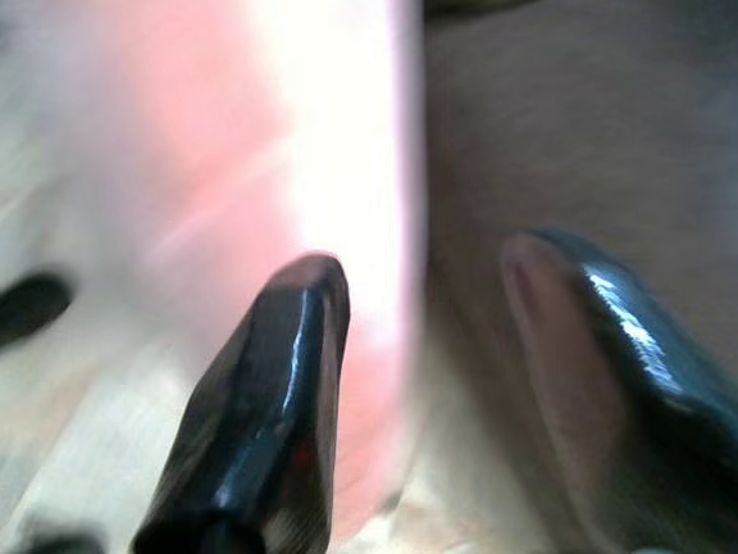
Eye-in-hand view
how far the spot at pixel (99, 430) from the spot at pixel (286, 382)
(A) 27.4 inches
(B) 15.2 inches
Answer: (A) 27.4 inches
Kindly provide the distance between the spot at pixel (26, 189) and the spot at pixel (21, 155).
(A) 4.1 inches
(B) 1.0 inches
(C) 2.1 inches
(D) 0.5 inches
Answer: (C) 2.1 inches
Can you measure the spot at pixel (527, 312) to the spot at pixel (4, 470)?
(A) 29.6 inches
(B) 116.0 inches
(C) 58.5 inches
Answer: (A) 29.6 inches
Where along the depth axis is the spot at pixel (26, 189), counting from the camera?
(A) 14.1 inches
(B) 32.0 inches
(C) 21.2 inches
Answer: (B) 32.0 inches
